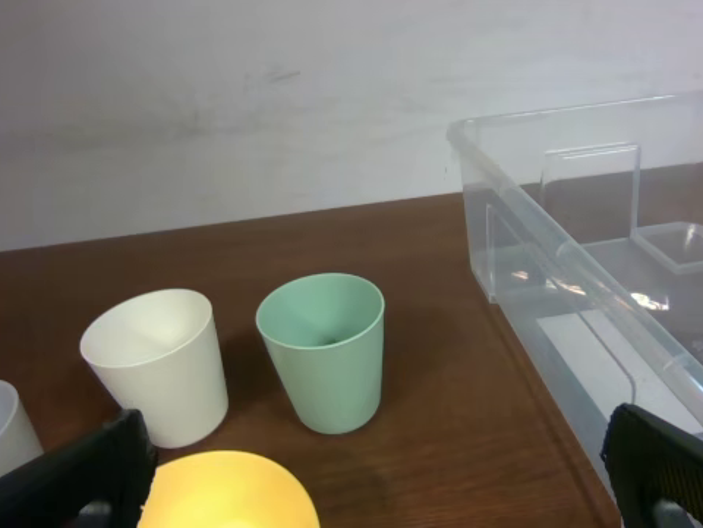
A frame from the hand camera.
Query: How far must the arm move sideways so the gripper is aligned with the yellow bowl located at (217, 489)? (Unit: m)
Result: 0.09m left
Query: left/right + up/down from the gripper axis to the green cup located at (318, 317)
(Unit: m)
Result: 0.05m left, 0.11m down
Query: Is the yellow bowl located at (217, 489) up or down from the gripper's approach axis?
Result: down
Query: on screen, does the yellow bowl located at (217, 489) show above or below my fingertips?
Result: below
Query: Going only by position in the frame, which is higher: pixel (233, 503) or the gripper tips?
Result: the gripper tips
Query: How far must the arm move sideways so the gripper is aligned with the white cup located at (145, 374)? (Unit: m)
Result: 0.13m left
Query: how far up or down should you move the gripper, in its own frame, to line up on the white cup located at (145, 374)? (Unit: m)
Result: 0.10m down
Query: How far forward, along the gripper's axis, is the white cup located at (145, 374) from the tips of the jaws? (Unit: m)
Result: 0.14m
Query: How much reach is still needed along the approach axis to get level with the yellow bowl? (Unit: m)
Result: 0.10m
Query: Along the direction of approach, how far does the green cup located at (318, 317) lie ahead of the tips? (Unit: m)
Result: 0.21m
